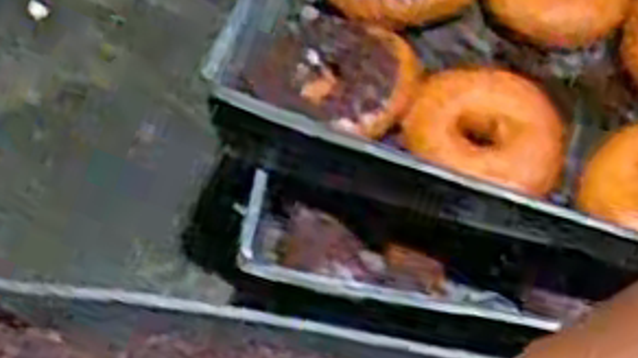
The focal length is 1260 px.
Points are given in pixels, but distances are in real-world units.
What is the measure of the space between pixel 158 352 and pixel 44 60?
45.6 centimetres

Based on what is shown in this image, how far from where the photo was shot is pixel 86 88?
1090 mm

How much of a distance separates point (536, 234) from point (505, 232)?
0.018 m

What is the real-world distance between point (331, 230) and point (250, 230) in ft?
0.175

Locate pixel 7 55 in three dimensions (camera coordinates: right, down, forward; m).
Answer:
(-0.275, -0.109, 1.120)

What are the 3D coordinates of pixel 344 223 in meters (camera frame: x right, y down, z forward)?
(0.015, 0.027, 0.769)

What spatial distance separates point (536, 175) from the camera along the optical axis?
71.4 cm

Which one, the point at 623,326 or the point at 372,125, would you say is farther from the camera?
the point at 372,125

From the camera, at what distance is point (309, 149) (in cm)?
71.6

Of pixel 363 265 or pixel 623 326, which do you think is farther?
pixel 363 265

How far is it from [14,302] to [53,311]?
0.98 inches

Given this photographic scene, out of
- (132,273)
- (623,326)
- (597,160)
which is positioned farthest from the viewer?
(132,273)

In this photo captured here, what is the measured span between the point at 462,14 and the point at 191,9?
39.1 cm

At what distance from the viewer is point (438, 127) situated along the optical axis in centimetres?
72.4

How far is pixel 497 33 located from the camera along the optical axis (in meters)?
0.805

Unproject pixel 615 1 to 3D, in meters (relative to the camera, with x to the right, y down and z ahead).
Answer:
(0.187, -0.113, 0.792)

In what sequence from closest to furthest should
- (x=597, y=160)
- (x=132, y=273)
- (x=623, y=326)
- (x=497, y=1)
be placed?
1. (x=623, y=326)
2. (x=597, y=160)
3. (x=497, y=1)
4. (x=132, y=273)

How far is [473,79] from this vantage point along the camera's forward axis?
29.08 inches

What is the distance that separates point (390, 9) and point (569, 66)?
12.0cm

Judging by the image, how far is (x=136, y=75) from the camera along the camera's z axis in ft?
3.567

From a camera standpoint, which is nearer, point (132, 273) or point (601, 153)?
point (601, 153)

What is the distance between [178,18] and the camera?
112.1cm

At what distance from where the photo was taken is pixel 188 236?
980 mm
